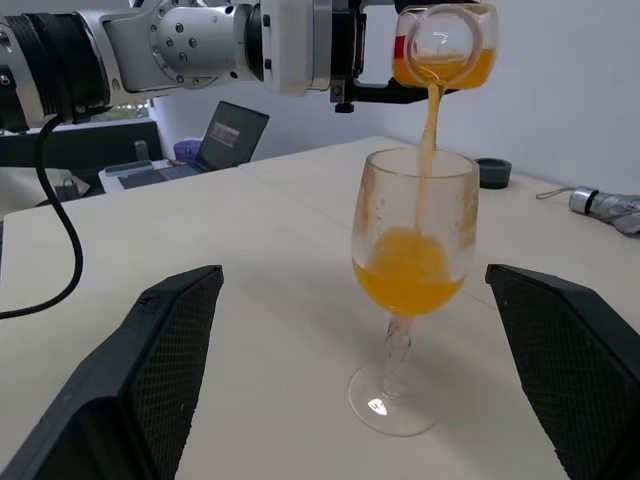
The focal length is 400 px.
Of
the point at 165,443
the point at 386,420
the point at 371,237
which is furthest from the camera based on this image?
the point at 386,420

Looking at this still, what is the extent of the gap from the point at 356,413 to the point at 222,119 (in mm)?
895

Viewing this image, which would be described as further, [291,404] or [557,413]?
[291,404]

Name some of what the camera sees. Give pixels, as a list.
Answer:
- clear stemmed wine glass (412, 291)

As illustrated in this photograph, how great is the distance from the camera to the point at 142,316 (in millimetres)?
70

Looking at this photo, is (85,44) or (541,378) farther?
(85,44)

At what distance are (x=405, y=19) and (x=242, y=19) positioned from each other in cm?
9.4

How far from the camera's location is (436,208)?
0.630 feet

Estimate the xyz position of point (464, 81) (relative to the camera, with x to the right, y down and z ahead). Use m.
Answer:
(0.077, -0.082, 0.201)

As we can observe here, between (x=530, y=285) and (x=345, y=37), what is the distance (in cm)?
18.5

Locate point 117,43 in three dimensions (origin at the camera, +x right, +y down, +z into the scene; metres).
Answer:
(-0.123, -0.124, 0.243)

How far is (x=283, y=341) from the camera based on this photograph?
328 mm

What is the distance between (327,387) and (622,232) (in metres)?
0.442

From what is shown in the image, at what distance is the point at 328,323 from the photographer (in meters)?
0.347

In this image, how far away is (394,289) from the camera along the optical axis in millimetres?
213

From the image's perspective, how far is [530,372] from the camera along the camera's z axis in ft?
0.274

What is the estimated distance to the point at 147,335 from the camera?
6.5 centimetres

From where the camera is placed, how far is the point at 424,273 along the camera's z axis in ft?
0.669
